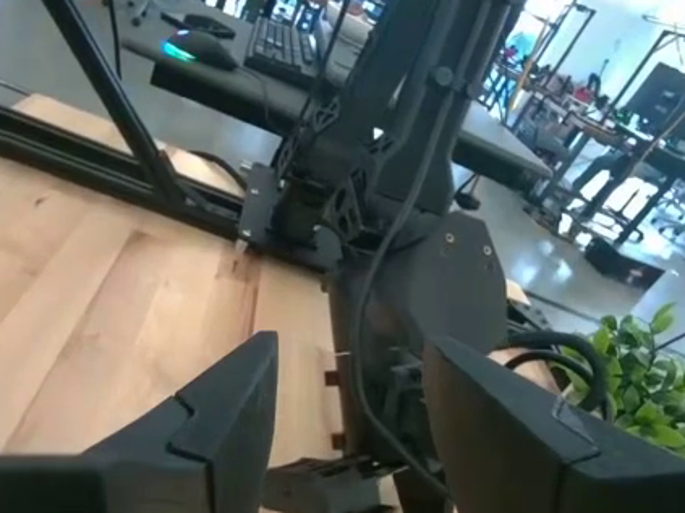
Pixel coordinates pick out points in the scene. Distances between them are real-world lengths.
Q: How far is it from the spot at pixel (323, 343) over to the spot at pixel (279, 256)? Tell me briefly.
A: Close to 0.128 m.
Q: Compare the depth of the spot at pixel (680, 256) and the spot at pixel (323, 343). Which is farther? Tell me briefly.
A: The spot at pixel (680, 256) is farther.
Q: Quick one: depth of the spot at pixel (279, 256)? Tell me briefly.
A: It's roughly 0.597 m from the lens.
Q: Need depth of the spot at pixel (57, 264) from the camera. Tell me briefly.
A: It's about 0.438 m away.
Q: Find the real distance, not the image one, between the spot at pixel (314, 366) and the spot at pixel (680, 256). Tell me briefly.
A: About 5.535 m, straight-line.
Q: In this image, is the spot at pixel (442, 275) over 0.1 m away from the camera?
A: Yep
